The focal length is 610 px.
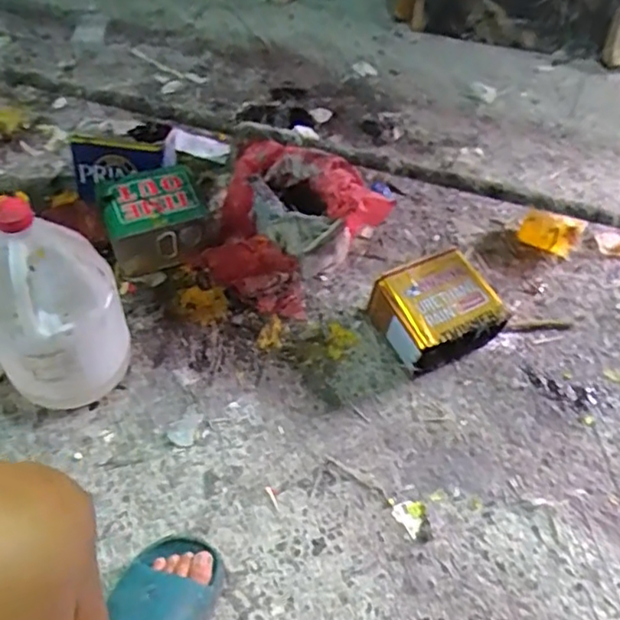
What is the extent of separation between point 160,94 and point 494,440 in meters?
1.065

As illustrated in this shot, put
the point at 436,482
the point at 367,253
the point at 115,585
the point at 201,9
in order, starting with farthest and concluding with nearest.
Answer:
the point at 201,9, the point at 367,253, the point at 436,482, the point at 115,585

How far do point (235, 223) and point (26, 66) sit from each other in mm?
649

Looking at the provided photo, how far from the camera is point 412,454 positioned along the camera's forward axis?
88.5 cm

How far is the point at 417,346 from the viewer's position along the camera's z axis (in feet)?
2.930

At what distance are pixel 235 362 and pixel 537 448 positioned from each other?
18.82 inches

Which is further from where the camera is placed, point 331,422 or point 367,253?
point 367,253

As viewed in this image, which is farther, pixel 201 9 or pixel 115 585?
pixel 201 9

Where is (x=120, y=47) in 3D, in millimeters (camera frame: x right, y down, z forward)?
(-477, -660, 1522)

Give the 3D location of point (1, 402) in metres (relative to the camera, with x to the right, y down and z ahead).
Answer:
(-0.444, 0.133, 0.870)

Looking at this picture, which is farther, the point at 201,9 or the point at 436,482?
the point at 201,9

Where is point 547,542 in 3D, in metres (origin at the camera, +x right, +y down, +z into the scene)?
(0.322, 0.315, 0.820)

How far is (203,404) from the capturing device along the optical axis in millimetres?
898

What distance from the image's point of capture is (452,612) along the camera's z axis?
75.6 cm

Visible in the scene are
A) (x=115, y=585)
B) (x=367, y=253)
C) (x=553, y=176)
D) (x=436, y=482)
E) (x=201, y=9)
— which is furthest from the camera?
(x=201, y=9)

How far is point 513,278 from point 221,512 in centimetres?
66.8

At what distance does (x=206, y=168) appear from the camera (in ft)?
3.935

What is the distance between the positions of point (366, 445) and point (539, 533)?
26.2 centimetres

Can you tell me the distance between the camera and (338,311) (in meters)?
1.031

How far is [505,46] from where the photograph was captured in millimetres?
1706

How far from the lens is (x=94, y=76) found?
1.484 m

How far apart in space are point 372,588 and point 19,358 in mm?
528

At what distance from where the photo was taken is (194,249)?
1048 mm
